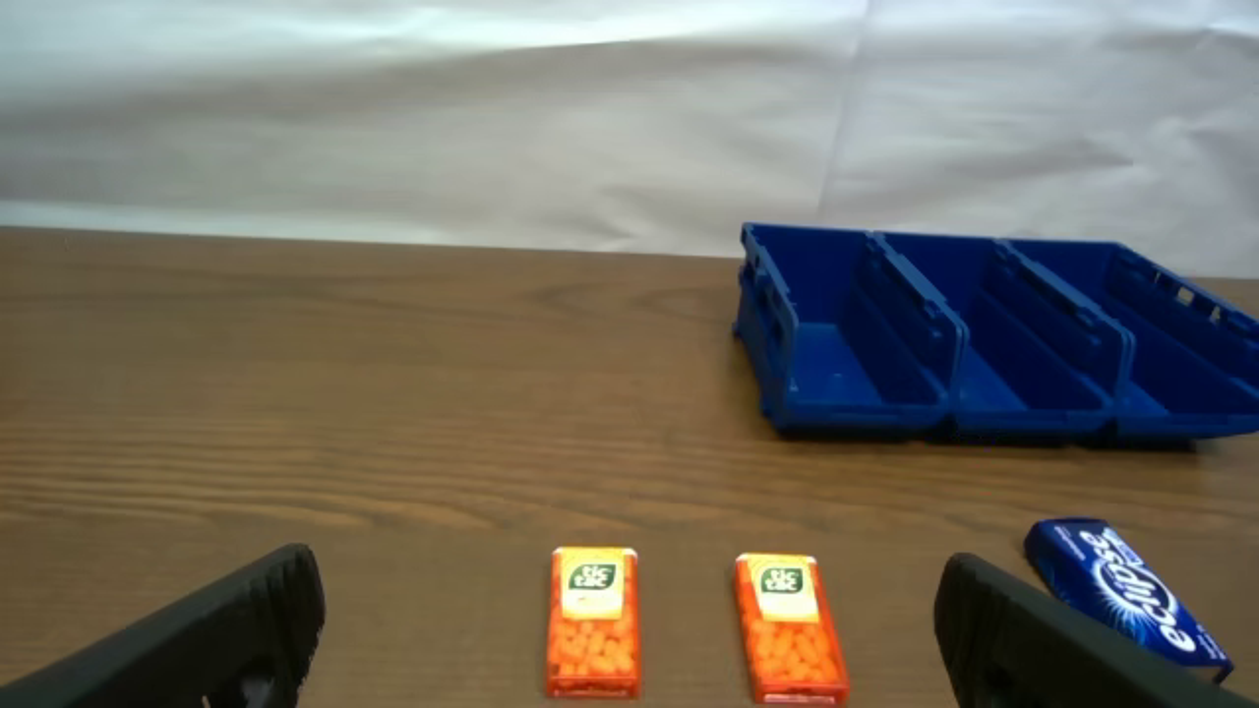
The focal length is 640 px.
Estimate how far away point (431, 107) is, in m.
0.52
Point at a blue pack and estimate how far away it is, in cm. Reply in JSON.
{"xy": [1090, 567], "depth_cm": 28.2}
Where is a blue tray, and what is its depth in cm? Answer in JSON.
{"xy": [915, 333], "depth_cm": 38.7}
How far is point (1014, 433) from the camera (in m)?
0.38
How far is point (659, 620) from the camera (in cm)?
27.9
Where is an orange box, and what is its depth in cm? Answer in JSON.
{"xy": [593, 636], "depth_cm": 26.0}
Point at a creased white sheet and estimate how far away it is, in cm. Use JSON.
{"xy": [561, 124], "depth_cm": 53.1}
